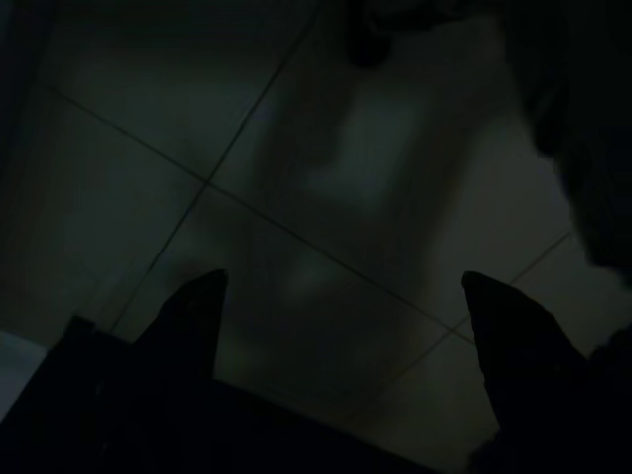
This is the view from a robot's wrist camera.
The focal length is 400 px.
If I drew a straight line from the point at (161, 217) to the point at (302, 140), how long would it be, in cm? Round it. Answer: 23
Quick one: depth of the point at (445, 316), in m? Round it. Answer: 0.71
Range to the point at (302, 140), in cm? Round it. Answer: 52
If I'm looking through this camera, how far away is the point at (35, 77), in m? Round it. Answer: 0.45
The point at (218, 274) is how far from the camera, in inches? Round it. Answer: 4
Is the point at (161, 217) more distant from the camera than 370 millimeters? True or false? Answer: True.
